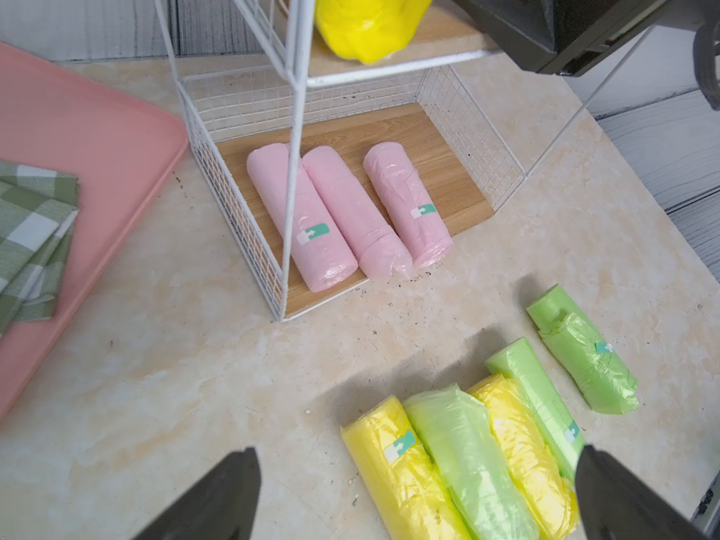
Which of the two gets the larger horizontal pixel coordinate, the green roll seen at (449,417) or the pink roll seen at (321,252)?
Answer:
the green roll
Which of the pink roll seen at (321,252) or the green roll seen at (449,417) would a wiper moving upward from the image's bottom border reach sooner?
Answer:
the green roll
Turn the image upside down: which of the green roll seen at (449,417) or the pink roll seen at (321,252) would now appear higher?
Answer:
the green roll
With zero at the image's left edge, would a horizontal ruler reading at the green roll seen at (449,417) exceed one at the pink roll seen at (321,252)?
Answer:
yes
